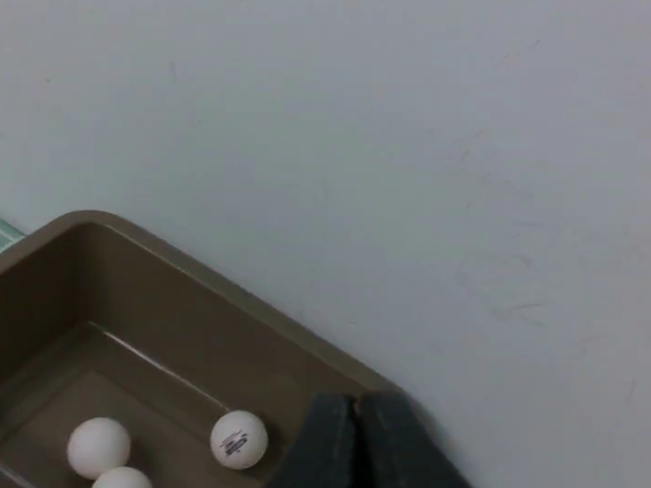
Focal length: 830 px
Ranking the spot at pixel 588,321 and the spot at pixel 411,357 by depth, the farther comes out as the spot at pixel 411,357.
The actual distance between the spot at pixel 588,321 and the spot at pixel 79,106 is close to 0.376 m.
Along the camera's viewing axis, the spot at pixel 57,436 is 0.589 m out.
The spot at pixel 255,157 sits 0.540 m from the camera.
